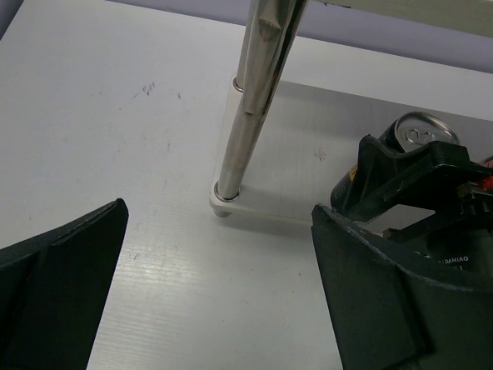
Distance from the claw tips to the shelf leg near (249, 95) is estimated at 8.9 centimetres.
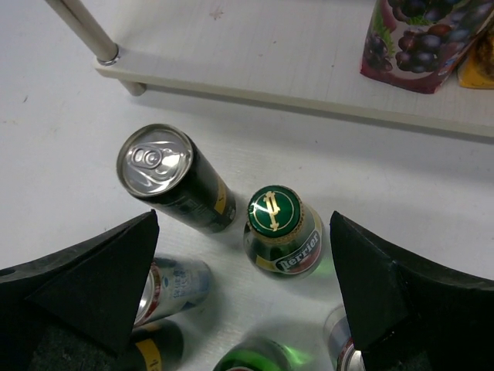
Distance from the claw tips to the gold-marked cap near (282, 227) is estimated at 2.1 centimetres.
